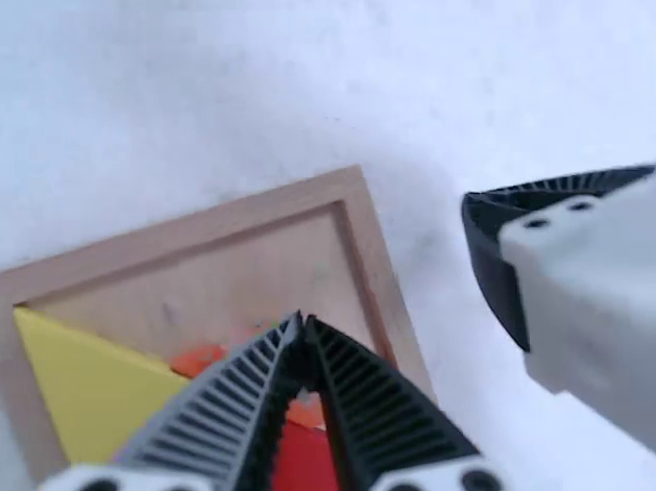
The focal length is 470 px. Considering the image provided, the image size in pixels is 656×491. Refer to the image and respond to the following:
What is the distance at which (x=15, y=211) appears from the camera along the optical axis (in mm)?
143

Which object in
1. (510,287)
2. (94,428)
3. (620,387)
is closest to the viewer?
(620,387)

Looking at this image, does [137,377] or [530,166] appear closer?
[137,377]

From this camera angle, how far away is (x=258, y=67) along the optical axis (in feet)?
0.529

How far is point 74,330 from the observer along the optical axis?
0.141 metres

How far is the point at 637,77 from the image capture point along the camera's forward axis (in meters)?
0.199

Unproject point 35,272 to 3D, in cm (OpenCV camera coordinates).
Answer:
(-8.8, 0.8, 14.2)

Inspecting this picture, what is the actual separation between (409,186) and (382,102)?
32 millimetres

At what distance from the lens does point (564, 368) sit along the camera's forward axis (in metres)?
0.097

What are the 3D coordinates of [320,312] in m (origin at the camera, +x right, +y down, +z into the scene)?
(-0.003, 0.023, 0.162)

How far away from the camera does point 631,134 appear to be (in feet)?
0.646

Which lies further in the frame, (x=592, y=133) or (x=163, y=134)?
(x=592, y=133)

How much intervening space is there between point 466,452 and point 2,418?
0.442 ft

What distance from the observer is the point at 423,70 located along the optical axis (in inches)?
6.92

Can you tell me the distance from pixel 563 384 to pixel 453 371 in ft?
0.250

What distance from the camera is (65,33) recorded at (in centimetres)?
14.8

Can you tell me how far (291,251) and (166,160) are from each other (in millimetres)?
50

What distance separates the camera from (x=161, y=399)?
0.468 feet

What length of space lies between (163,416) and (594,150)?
18.8cm

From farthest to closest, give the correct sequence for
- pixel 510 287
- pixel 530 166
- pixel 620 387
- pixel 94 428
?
pixel 530 166 > pixel 94 428 > pixel 510 287 > pixel 620 387

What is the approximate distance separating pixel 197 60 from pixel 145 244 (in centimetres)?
6.3

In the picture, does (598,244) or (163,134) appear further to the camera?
(163,134)

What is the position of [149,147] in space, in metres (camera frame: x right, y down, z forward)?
(-0.057, -0.032, 0.152)
